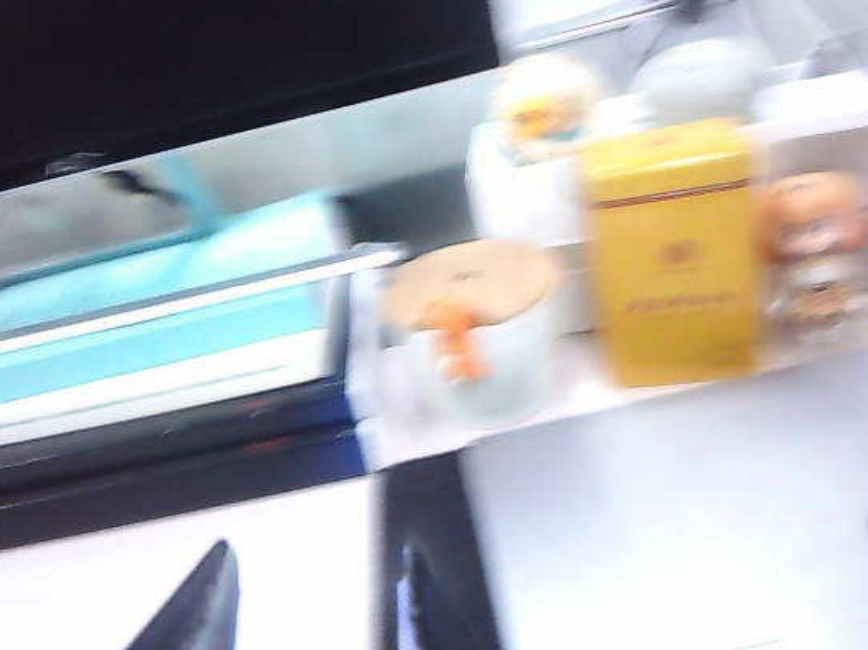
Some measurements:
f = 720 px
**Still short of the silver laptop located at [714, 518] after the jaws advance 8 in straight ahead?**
Nope

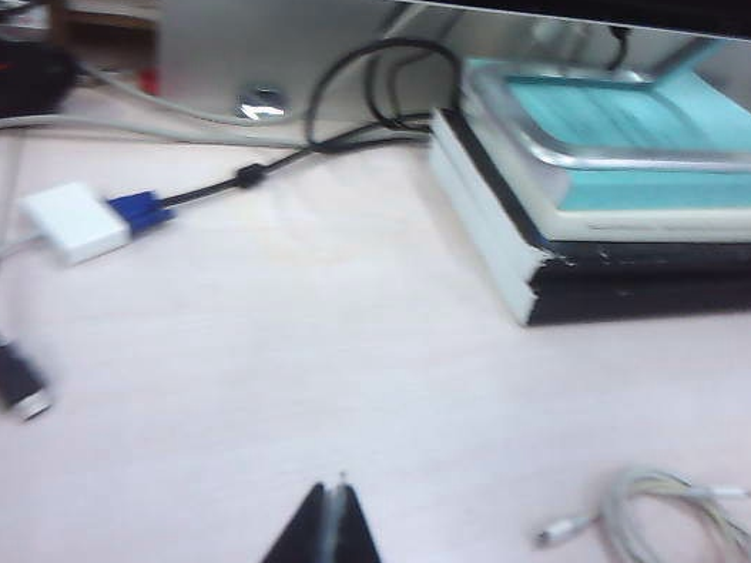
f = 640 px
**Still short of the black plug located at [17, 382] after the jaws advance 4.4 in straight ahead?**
Yep

